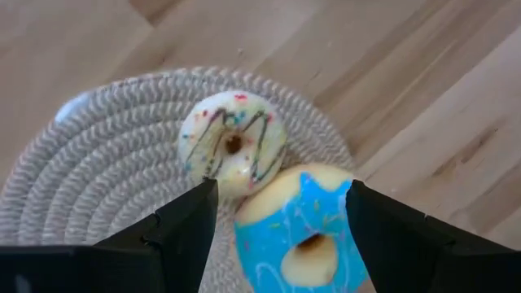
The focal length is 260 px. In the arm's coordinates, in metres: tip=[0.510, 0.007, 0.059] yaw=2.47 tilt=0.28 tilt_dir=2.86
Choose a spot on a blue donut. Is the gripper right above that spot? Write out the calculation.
Blue donut: at (312, 216)
Where the gripper would land: (281, 188)
Offset right in the image ≈ 0.013 m
Offset up in the image ≈ -0.013 m
Image right, in the arm's axes = (cos(yaw), sin(yaw)) = (cos(2.47), sin(2.47)) = (-0.783, 0.622)
Image up, in the arm's axes = (-sin(yaw), cos(yaw)) = (-0.622, -0.783)
Move = offset right × image right + offset up × image up = 0.013 × (-0.783, 0.622) + (-0.013) × (-0.622, -0.783) = (-0.002, 0.018) m
New position = tip + move = (0.510, 0.007) + (-0.002, 0.018) = (0.508, 0.025) m
Distance to move = √((-0.002)² + 0.018²) = 0.018 m
Lined up (within 0.02 m)? 0.018 < 0.02, so yes
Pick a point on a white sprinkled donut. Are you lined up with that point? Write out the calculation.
White sprinkled donut: at (232, 133)
Where the gripper would land: (281, 188)
Offset right in the image ≈ -0.021 m
Offset up in the image ≈ 0.024 m
Image right, in the arm's axes = (cos(yaw), sin(yaw)) = (cos(2.47), sin(2.47)) = (-0.783, 0.622)
Image up, in the arm's axes = (-sin(yaw), cos(yaw)) = (-0.622, -0.783)
Move = offset right × image right + offset up × image up = -0.021 × (-0.783, 0.622) + 0.024 × (-0.622, -0.783) = (0.002, -0.032) m
New position = tip + move = (0.510, 0.007) + (0.002, -0.032) = (0.512, -0.025) m
Distance to move = √(0.002² + (-0.032)²) = 0.032 m
Lined up (within 0.02 m)? 0.032 ≥ 0.02, so no
